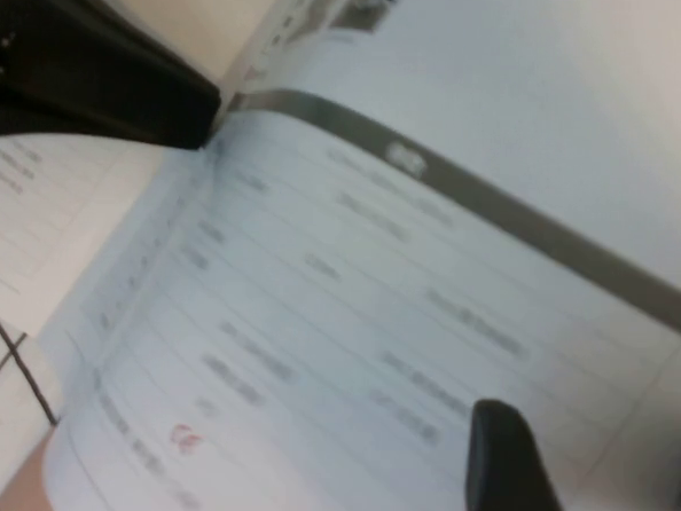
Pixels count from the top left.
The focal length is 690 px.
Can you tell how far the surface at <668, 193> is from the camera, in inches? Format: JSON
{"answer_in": 6.5}
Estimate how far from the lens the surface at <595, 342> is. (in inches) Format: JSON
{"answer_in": 6.1}
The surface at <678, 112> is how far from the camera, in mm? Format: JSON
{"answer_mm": 172}
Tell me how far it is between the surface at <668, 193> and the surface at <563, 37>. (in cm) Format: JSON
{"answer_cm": 5.2}
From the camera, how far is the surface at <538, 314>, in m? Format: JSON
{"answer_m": 0.161}
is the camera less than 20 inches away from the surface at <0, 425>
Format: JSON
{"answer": true}
